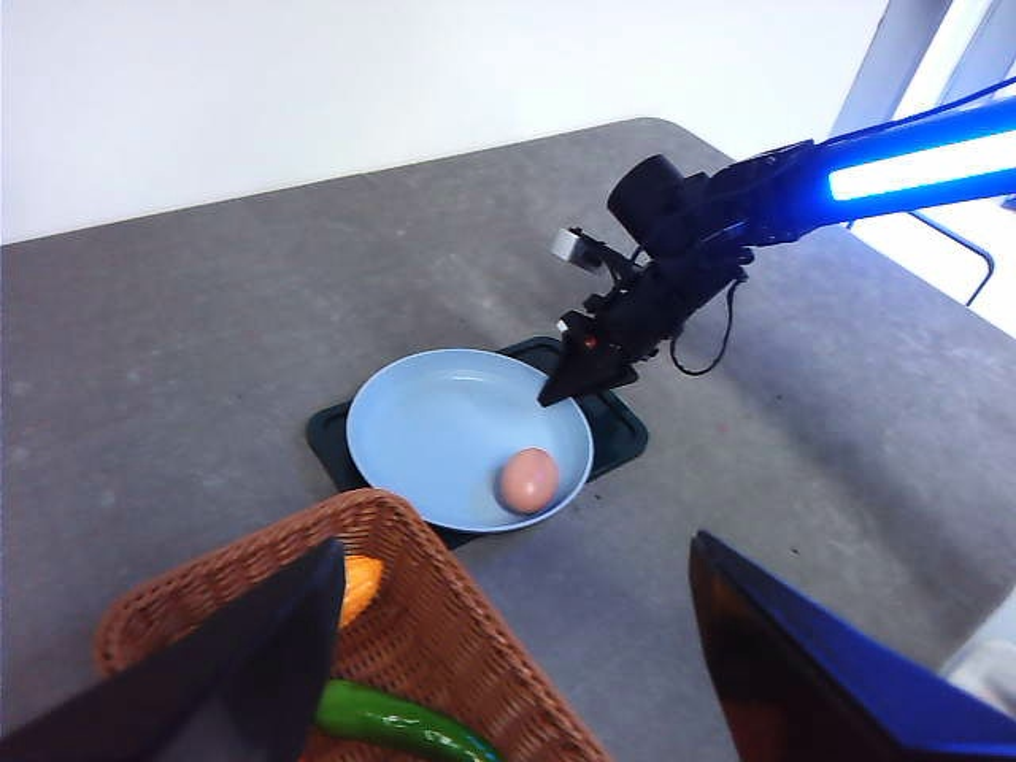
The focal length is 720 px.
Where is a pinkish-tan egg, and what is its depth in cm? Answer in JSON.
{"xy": [527, 484], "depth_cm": 56.0}
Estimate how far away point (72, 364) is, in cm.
61.2
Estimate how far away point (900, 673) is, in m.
0.081
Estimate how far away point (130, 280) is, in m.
0.699
